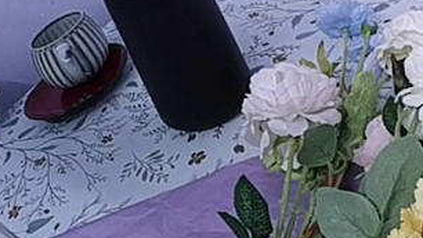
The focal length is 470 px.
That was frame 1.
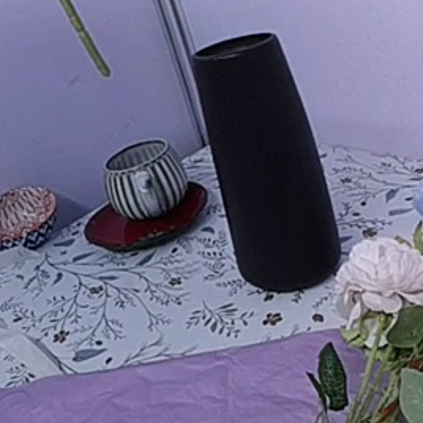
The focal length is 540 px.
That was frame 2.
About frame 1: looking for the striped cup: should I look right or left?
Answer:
left
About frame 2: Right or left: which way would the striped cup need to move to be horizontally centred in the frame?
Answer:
right
